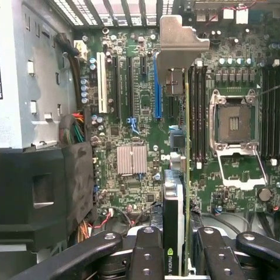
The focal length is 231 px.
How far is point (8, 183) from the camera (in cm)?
20.5
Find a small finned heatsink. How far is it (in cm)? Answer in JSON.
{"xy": [132, 159], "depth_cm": 34.9}
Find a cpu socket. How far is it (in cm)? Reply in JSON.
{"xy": [234, 117], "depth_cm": 35.1}
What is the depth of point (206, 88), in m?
0.35
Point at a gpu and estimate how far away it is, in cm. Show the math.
Position in the image: (174, 202)
Edge pixels: (162, 222), (184, 222)
Apparent size = 184 - 162 = 22 px
Actual size ≈ 1.2 cm
Depth = focal length · actual size / apparent size = 231 · 1.2 / 22 = 12.6 cm
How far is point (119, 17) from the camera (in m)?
0.30
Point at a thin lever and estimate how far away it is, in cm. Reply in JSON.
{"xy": [272, 88], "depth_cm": 34.7}
